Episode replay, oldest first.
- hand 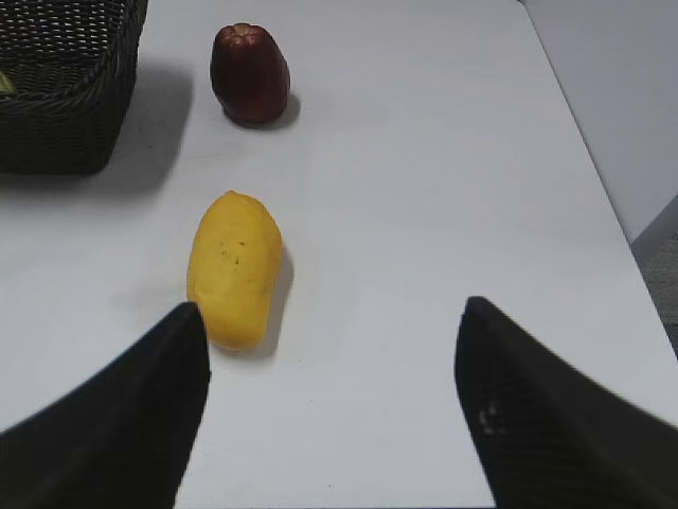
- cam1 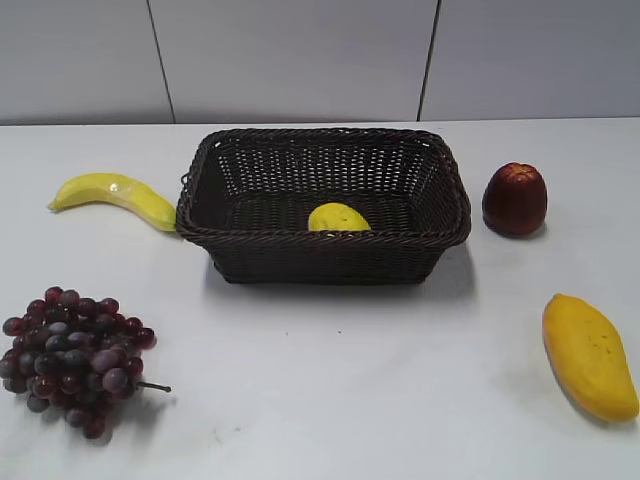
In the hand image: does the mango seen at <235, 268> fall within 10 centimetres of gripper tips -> No.
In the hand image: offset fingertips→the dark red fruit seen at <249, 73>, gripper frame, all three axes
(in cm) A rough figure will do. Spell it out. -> Left seven centimetres, up one centimetre, forward thirty-nine centimetres.
